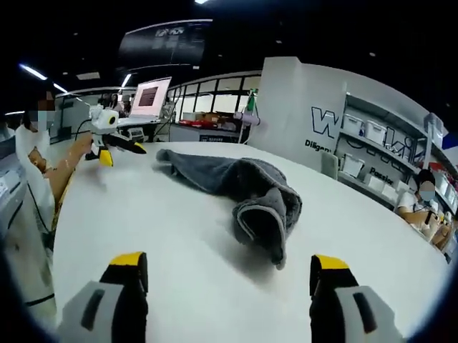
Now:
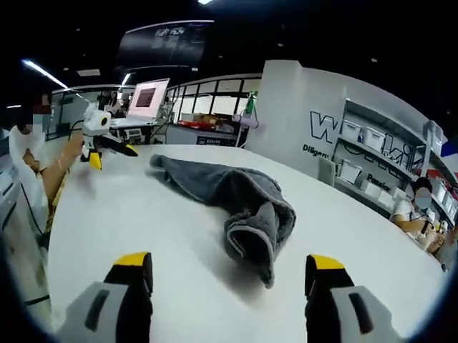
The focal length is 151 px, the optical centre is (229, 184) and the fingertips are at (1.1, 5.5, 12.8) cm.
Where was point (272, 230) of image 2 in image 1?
[282, 208]
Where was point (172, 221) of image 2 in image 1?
[181, 211]
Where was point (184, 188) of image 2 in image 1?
[191, 179]
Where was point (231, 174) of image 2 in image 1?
[237, 164]
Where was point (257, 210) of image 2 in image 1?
[265, 193]
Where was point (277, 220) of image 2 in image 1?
[284, 205]
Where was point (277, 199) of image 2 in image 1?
[283, 185]
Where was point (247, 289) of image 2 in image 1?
[259, 273]
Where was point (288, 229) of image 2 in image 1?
[294, 215]
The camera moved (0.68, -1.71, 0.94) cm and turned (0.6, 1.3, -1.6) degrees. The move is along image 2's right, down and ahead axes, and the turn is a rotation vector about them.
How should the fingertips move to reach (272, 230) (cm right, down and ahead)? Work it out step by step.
Same point in image 1: (282, 208)
Lens distortion: small
Without the rotation = (282, 208) rotated by (-0.6, -1.3, 1.6) degrees = (278, 211)
Parallax in y = 211 − 230 = -19 px
Pixels from centre = 211 − 184 = 27 px
Depth = (focal length × move down − pixels from centre × move ahead) / parallax = (151 × (-1.71) − 27 × 0.94) / (-19) = (-258.21 − 25.38) / (-19) = -283.59 / (-19) = 14.9 cm
Right of the camera ≈ 4.5 cm
Down from the camera ≈ 4.8 cm
Offset = (right, down, depth) − fingertips = (4.5, 4.8, 14.9) − (1.1, 5.5, 12.8) = (3.4, -0.7, 2.1) cm
If I closed now, would that point be between the fingertips? no
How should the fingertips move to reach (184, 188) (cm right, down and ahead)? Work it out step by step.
Same point in image 1: (191, 179)
Lens distortion: small
Without the rotation = (191, 179) rotated by (-0.6, -1.3, 1.6) degrees = (187, 179)
Parallax in y = 179 − 188 = -9 px, too small to triangulate
Estimated depth ≈ 33.7 cm
Right of the camera ≈ -10.5 cm
Down from the camera ≈ 0.8 cm
Offset = (right, down, depth) − fingertips = (-10.5, 0.8, 33.7) − (1.1, 5.5, 12.8) = (-11.6, -4.7, 20.9) cm
If I closed now, would that point be between the fingertips? no
